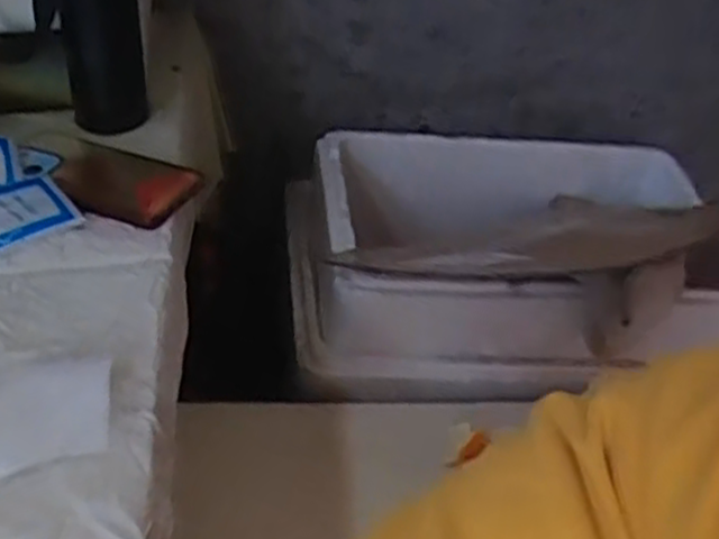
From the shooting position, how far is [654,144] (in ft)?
3.436

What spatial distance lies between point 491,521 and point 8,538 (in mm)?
249

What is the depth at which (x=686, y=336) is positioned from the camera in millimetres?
835

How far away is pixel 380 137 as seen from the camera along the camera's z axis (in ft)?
3.266

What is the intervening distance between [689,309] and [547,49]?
36.2 cm

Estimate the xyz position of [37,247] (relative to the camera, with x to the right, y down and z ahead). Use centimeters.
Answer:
(-21.9, -1.5, 59.2)

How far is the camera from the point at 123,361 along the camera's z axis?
0.514m

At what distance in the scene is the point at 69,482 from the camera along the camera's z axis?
0.445 meters

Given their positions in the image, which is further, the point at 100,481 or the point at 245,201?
the point at 245,201

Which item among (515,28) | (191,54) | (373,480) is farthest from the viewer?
(515,28)

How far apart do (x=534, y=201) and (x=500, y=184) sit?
0.053 metres

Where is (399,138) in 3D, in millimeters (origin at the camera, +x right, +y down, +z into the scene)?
(44, -147, 995)

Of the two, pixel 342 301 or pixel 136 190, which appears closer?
pixel 136 190

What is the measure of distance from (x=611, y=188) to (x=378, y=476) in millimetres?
468

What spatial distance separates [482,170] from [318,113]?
7.88 inches

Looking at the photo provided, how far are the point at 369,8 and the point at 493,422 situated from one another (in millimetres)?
455

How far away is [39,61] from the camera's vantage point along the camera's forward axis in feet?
2.336

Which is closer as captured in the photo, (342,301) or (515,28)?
(342,301)

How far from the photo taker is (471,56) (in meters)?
1.028

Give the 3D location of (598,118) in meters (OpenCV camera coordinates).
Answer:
(0.276, -0.175, 1.040)

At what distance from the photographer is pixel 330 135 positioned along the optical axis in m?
0.973

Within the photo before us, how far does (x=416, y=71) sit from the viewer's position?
3.299 feet

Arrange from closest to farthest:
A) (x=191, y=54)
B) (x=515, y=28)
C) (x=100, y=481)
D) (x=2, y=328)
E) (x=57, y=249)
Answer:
(x=100, y=481) → (x=2, y=328) → (x=57, y=249) → (x=191, y=54) → (x=515, y=28)
